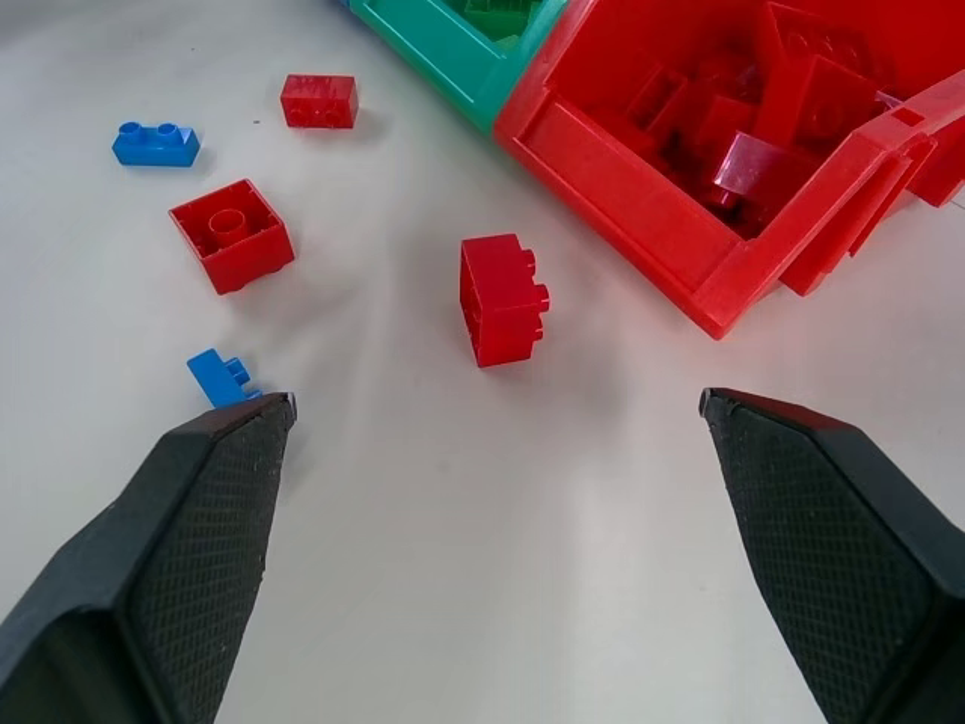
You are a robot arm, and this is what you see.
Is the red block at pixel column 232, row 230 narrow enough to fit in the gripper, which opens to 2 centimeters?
No
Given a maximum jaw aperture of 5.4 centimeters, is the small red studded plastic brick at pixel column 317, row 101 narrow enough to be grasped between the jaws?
Yes
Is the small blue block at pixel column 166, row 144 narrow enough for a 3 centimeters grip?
Yes
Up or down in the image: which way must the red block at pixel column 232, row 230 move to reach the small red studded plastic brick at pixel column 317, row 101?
Up
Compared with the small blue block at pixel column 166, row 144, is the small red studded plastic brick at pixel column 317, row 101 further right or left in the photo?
Right
